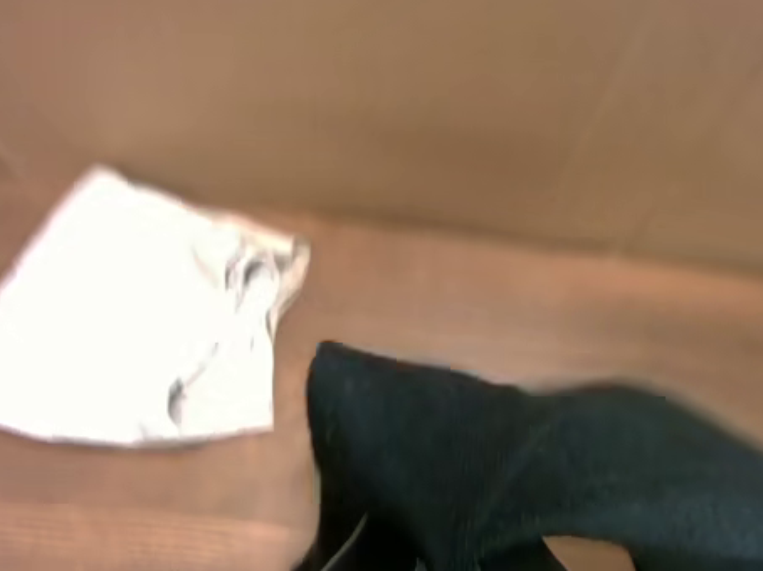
Edge to edge, the off-white garment spans 11.4 in.
The off-white garment lies at roughly 22.0 in from the camera.
